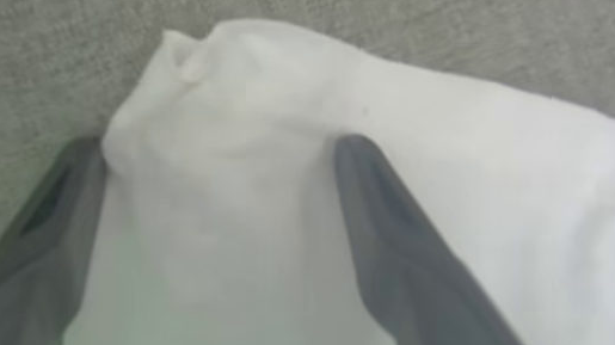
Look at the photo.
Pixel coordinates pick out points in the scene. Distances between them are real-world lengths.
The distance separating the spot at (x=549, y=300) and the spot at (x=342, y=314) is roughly four centimetres.
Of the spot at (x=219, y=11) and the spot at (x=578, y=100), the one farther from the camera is the spot at (x=578, y=100).
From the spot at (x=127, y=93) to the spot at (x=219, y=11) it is two centimetres.
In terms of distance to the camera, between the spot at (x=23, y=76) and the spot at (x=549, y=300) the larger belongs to the spot at (x=549, y=300).
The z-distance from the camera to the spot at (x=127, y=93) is ten centimetres.
